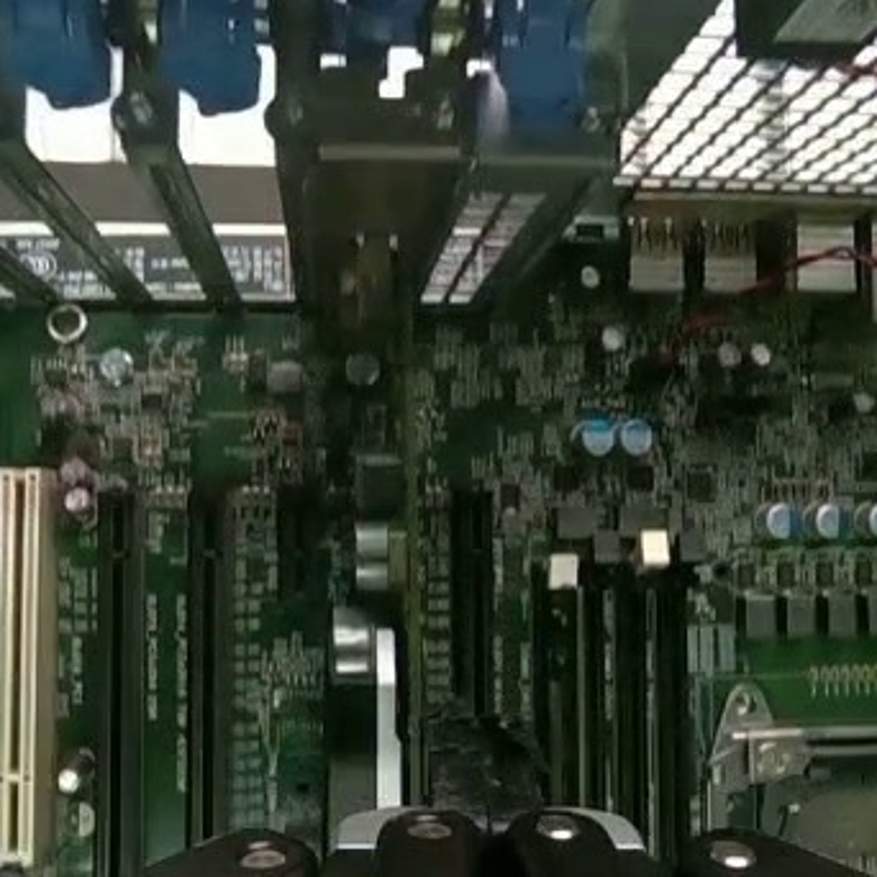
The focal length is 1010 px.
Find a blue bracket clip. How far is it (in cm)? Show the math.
Position in the image: (47, 19)
Edge pixels: (2, 36), (105, 19)
Size in pixels = sqrt((105 - 2)**2 + (36 - 19)**2) = 104 px
True size ~ 1.2 cm
Depth = focal length * true size / size in pixels = 1010 * 1.2 / 104 = 11.7 cm
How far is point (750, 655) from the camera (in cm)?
24.6
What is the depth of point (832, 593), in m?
0.250
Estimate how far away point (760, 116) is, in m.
0.175
